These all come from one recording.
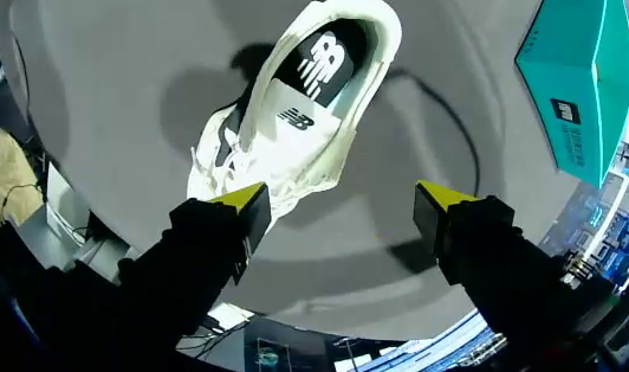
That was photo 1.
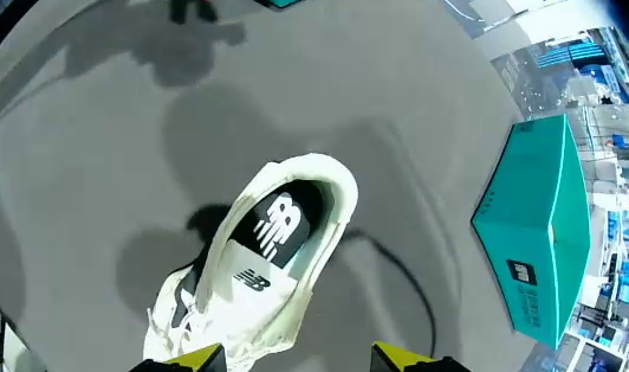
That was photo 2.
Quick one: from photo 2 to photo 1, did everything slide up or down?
Up.
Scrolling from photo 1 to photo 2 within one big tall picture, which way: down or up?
Up.
